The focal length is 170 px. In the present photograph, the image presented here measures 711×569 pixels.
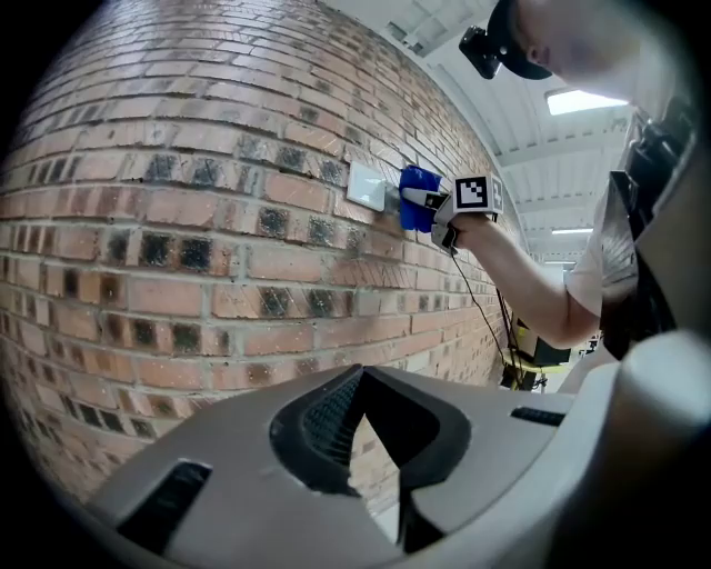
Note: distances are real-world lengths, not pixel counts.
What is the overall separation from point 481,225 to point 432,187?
13.0 centimetres

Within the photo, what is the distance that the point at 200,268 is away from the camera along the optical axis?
0.185m

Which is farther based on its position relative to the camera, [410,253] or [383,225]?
[410,253]

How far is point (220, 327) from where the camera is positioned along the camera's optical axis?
202 mm

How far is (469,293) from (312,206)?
0.711 m

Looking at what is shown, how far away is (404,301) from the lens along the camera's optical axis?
1.352 ft

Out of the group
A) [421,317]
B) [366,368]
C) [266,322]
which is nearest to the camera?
[366,368]

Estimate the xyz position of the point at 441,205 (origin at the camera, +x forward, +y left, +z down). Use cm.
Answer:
(28.6, -16.3, -15.0)

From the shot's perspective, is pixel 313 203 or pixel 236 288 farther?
pixel 313 203

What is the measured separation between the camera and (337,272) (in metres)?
0.304

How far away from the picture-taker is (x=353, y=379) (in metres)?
0.090

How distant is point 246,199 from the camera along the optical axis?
8.40 inches

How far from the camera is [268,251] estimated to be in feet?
0.778

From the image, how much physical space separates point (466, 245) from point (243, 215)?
0.385 m

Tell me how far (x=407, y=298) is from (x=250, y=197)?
0.393 m

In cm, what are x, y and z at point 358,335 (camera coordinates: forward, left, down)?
(33.7, -0.3, 10.8)

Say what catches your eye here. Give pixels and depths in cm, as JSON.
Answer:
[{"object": "white control panel", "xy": [367, 187], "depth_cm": 32.9}, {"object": "bunched blue cloth", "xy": [413, 211], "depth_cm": 34.4}]

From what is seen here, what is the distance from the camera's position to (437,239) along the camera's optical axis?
317 mm
